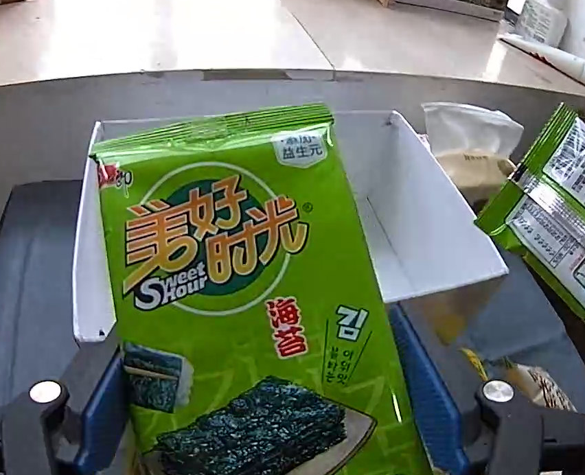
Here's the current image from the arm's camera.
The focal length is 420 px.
The white bin @ 426,230 is at a depth of 38 centimeters.
In terms of distance to the camera, between the pale windowsill @ 117,24 and the green seaweed snack packet @ 254,340 the larger belongs to the pale windowsill.
In terms of distance to the camera, between the spot at pixel 16,422 and the spot at pixel 359,313 the larger belongs to the spot at pixel 359,313.
The nearer to the camera, of the spot at pixel 439,321 and the spot at pixel 331,215, is the spot at pixel 331,215.
Relative to the camera, the spot at pixel 435,419 sits at a depth of 8 centimeters.
The range from the camera to the spot at pixel 257,222 is 10 centimeters.
